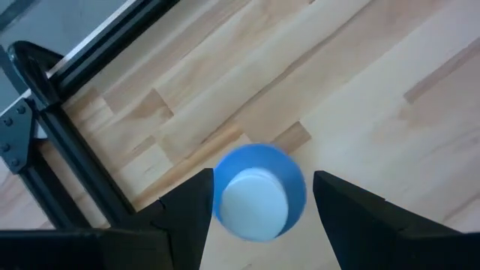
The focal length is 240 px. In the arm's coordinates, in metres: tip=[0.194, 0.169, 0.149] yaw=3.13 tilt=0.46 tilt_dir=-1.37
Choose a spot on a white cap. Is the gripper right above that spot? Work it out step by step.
White cap: pixel (258, 196)
Going straight down, the gripper lands at: (264, 179)
Gap right in the picture ≈ -0.003 m
Gap up in the picture ≈ -0.005 m
Picture right, in the arm's axes = (cos(yaw), sin(yaw)) = (cos(3.13), sin(3.13)) = (-1.000, 0.012)
Picture up, in the arm's axes = (-sin(yaw), cos(yaw)) = (-0.012, -1.000)
Move = gap right * picture right + gap up * picture up = -0.003 * (-1.000, 0.012) + (-0.005) * (-0.012, -1.000) = (0.003, 0.005) m
Goal = tip + move = (0.194, 0.169) + (0.003, 0.005) = (0.197, 0.174) m
Distance to move = sqrt(0.003^2 + 0.005^2) = 0.006 m
Lined up (within 0.02 m)? 0.006 < 0.02, so yes
